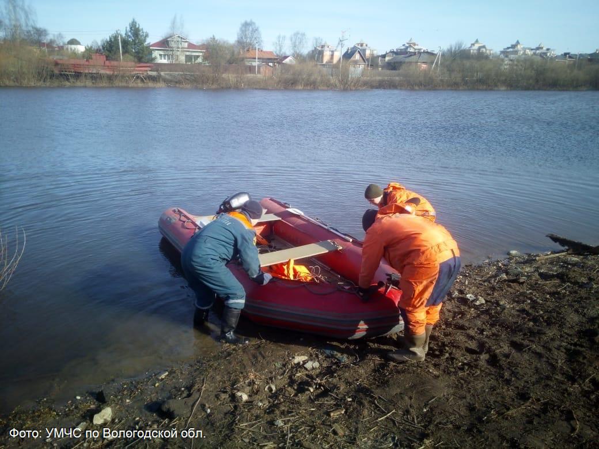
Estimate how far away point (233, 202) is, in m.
4.129
